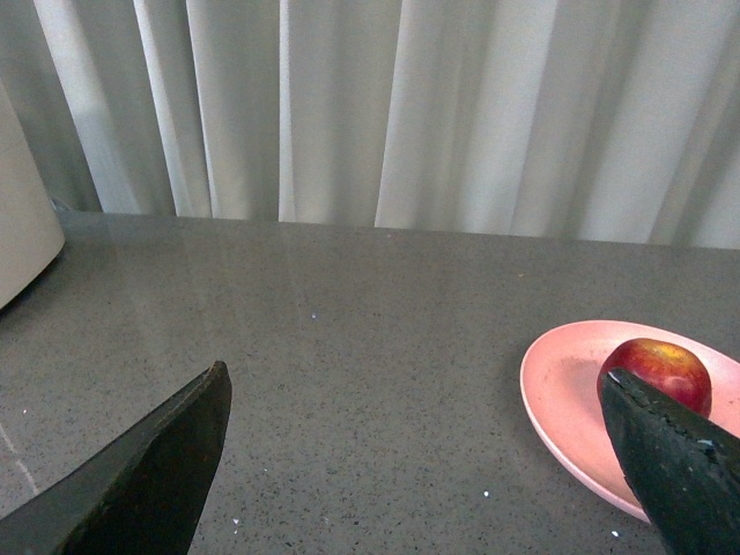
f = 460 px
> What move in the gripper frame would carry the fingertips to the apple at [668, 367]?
It's 22.0 cm right, 16.0 cm down and 19.3 cm forward in the gripper's frame.
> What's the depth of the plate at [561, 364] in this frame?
The plate at [561, 364] sits about 45.3 cm away.
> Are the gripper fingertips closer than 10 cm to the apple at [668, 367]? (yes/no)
no
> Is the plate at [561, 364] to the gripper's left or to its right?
I'm going with right.
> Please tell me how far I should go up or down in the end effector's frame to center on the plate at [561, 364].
It's 22.6 cm down.
